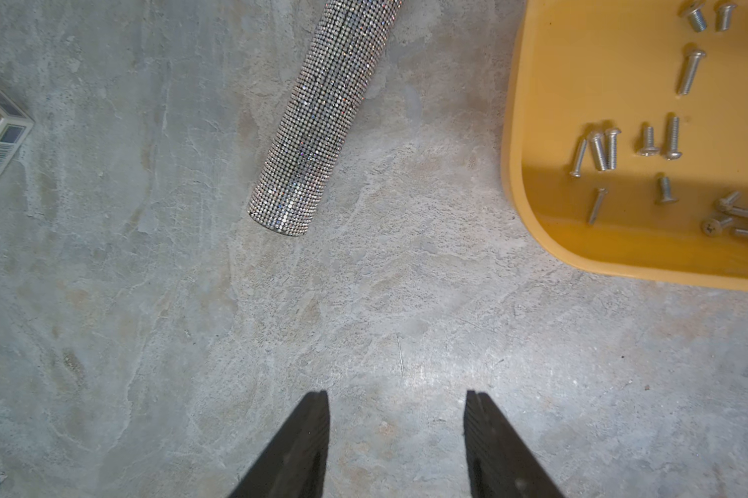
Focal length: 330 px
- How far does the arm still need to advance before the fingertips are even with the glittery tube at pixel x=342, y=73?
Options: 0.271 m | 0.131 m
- 0.131 m
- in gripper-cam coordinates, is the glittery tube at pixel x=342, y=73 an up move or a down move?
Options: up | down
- up
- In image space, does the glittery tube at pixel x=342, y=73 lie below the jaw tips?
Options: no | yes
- no
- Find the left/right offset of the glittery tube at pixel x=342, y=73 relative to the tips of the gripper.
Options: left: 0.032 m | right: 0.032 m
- left: 0.032 m
